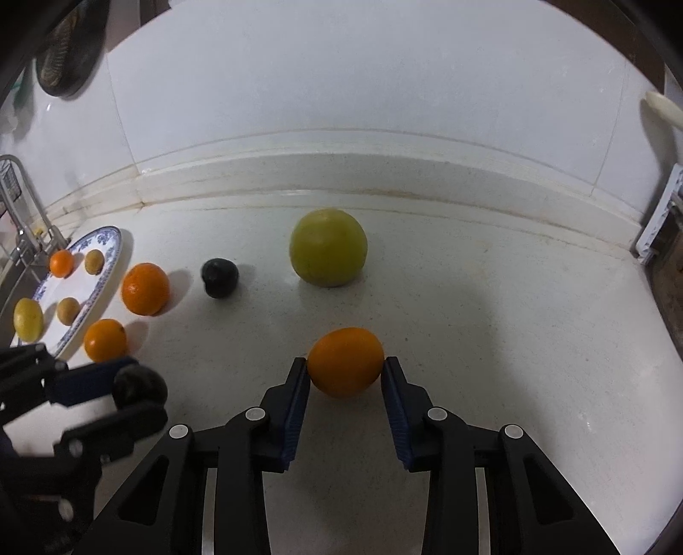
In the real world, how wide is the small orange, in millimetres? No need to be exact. ~34 millimeters
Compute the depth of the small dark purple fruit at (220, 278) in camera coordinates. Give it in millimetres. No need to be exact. ~155 millimeters
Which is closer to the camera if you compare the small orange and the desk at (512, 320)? the small orange
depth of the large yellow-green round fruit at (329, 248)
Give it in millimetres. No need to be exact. ~146 millimeters
